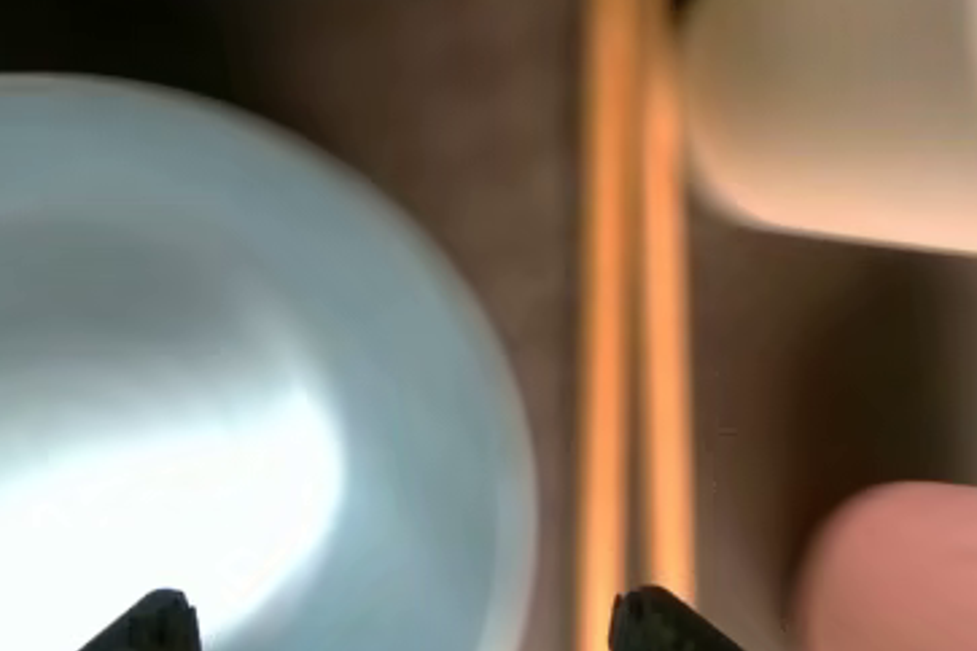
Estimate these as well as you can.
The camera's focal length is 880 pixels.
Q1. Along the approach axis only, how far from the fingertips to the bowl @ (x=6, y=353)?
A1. 5.7 centimetres

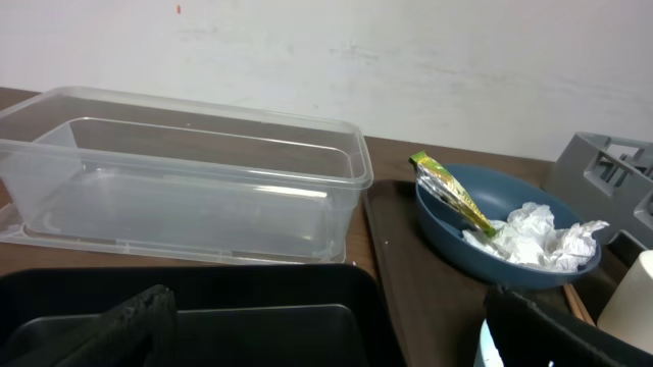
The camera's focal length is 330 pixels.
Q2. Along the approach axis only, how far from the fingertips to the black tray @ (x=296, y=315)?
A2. 12.6 centimetres

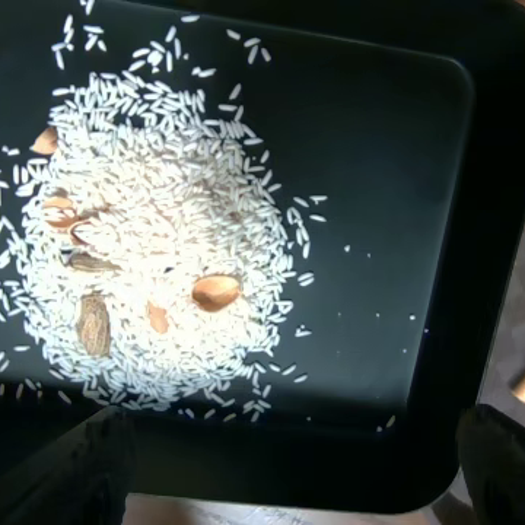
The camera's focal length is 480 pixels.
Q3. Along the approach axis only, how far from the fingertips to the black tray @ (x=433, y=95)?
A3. 12.6 centimetres

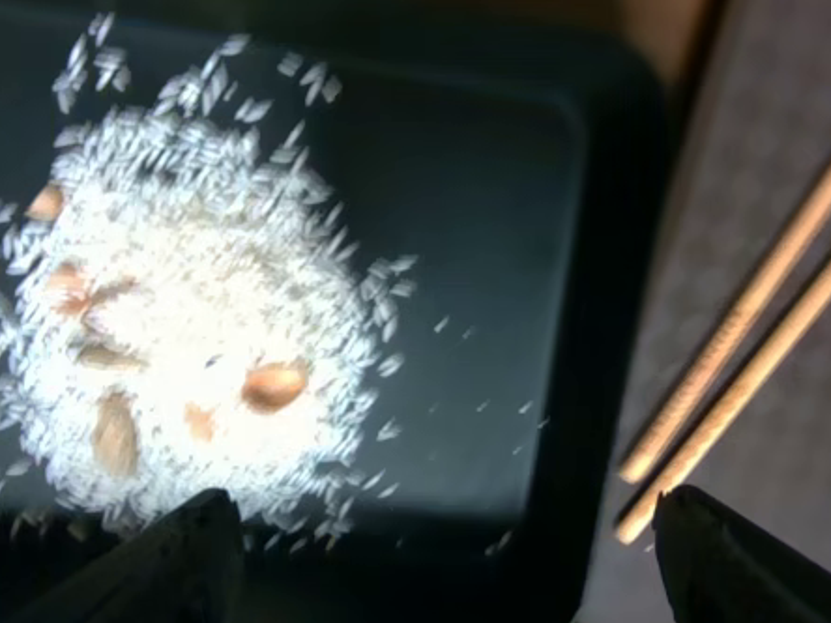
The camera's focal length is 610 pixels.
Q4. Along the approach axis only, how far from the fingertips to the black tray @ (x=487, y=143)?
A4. 12.8 centimetres

